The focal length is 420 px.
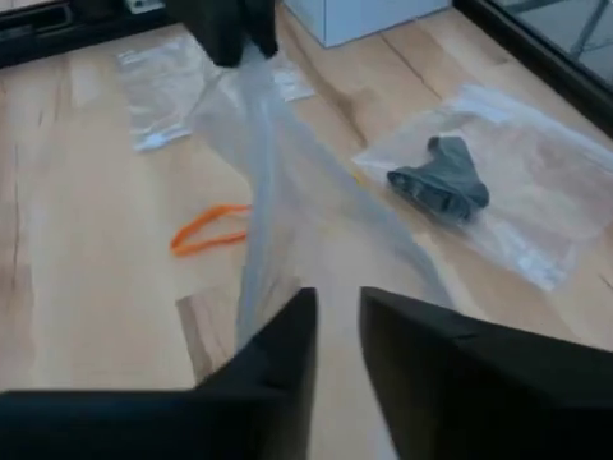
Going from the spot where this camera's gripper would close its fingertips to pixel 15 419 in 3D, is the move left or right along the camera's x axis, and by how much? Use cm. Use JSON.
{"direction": "left", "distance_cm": 3.3}

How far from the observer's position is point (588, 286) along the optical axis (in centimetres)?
26.6

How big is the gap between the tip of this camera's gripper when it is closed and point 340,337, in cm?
14.9

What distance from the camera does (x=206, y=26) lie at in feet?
0.22

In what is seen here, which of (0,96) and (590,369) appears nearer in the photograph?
(590,369)

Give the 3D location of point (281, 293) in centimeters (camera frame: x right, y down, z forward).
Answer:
(-1.5, 3.9, 25.3)

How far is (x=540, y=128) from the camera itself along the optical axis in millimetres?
346

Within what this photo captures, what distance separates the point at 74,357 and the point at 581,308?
0.31 metres

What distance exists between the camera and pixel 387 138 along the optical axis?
344 millimetres

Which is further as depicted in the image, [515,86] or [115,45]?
[115,45]

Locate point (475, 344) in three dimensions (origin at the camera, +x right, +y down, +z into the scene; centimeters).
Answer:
(2.6, 1.8, 6.4)

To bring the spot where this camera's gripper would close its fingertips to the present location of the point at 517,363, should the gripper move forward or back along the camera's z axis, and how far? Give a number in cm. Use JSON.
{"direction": "back", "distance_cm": 5.4}

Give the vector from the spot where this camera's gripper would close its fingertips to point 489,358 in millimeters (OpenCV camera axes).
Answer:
(17, -1, -51)

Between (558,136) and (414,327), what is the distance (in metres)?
0.34

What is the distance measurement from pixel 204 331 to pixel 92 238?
0.383 feet

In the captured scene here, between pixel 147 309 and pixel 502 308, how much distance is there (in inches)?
8.85

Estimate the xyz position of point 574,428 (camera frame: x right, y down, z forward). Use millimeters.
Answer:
(24, 18, 37)

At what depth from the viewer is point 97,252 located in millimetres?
290

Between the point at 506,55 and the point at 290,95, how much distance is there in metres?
0.21

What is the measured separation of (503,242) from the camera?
0.29 metres

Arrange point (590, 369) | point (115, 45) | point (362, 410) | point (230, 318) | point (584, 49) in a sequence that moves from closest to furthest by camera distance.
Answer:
1. point (590, 369)
2. point (362, 410)
3. point (230, 318)
4. point (115, 45)
5. point (584, 49)

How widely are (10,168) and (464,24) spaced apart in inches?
17.87

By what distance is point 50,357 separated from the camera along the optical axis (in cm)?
24.8

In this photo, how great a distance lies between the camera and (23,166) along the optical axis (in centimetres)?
33.9

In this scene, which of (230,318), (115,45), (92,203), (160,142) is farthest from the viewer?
(115,45)

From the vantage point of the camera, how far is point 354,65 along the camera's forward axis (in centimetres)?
40.1
